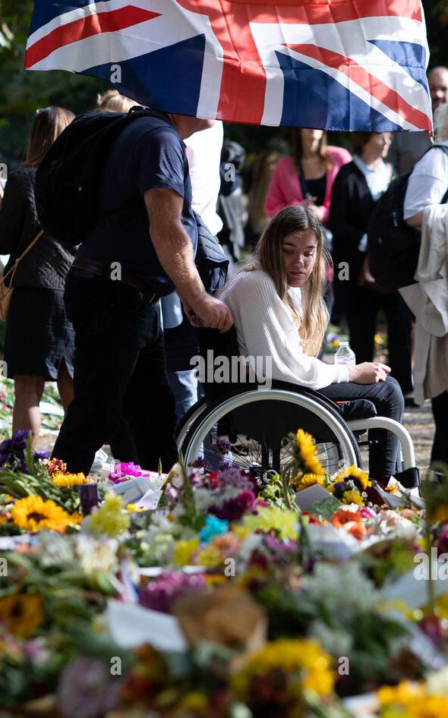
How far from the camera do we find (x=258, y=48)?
4690 mm

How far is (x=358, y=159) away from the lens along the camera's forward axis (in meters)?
8.19

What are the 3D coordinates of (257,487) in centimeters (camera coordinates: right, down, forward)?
(9, 35, 352)

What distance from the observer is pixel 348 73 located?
15.6 ft

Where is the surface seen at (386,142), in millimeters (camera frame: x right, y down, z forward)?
(1008, -1347, 8213)

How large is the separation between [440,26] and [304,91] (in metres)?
12.3

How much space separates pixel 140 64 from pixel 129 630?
297 centimetres

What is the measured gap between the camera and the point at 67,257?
6.01 meters

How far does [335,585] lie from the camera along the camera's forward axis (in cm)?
203

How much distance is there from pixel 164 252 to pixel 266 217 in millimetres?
6335

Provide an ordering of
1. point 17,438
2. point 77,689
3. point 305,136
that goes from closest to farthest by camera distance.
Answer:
1. point 77,689
2. point 17,438
3. point 305,136

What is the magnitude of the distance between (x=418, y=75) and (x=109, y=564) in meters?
2.90

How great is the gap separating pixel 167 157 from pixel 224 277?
1.15 metres

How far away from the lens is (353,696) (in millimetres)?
1905

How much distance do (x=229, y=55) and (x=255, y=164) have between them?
7.96 metres

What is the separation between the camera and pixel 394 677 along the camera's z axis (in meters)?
1.92

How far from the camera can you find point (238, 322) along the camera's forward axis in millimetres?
4808

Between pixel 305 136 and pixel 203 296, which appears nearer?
pixel 203 296

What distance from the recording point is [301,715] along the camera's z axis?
1.74 metres

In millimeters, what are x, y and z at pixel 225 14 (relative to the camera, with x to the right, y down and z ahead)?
(4, -1210, 4664)

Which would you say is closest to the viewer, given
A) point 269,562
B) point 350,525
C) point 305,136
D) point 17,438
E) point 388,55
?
point 269,562

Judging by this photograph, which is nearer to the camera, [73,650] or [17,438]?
[73,650]
